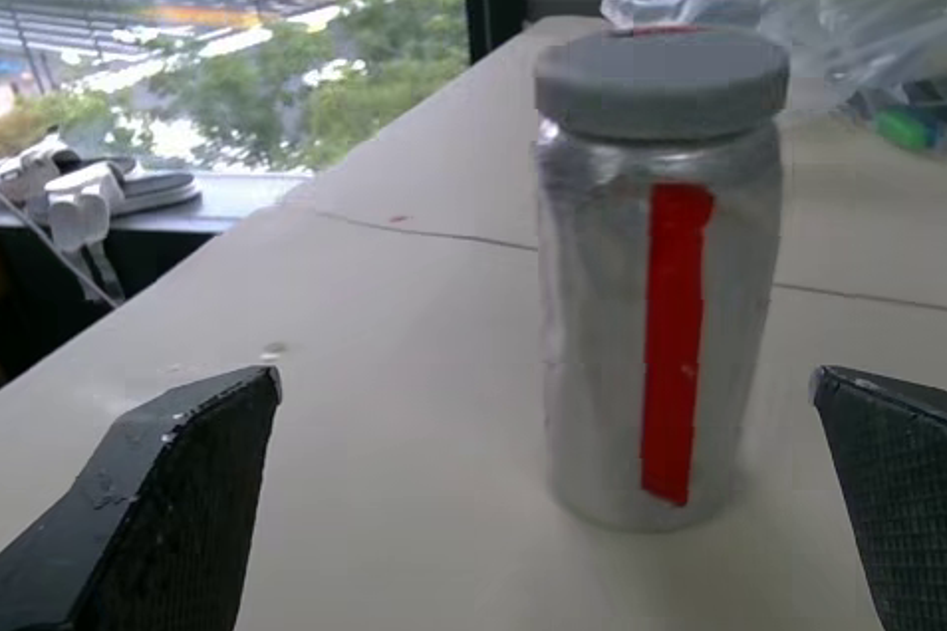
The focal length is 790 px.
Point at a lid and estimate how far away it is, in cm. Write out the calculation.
Position in the image: (644, 84)
Edge pixels: (537, 84), (787, 84)
Size in pixels = 787 - 537 = 250 px
Real size ≈ 4.2 cm
Depth = focal length * real size / size in pixels = 790 * 4.2 / 250 = 13.3 cm
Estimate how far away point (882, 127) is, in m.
0.345
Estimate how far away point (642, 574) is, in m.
0.150
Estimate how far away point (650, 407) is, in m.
0.156
